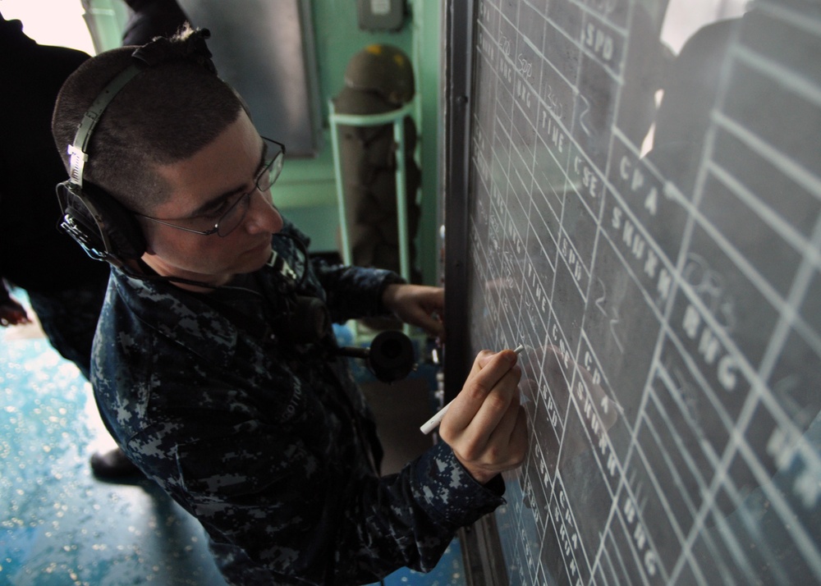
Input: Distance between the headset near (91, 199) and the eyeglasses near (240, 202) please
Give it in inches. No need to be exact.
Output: 5 inches
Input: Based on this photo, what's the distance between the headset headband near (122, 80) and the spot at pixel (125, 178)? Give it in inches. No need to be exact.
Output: 4 inches
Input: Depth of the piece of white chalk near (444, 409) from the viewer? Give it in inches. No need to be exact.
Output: 26 inches
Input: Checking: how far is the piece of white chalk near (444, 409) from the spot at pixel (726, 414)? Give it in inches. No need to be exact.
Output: 13 inches
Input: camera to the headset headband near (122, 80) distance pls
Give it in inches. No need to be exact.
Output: 27 inches
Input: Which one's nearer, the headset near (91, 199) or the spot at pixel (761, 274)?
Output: The spot at pixel (761, 274)
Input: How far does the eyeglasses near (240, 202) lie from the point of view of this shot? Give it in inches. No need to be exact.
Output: 29 inches
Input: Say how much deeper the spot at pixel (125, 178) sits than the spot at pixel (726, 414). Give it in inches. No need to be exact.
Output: 13 inches
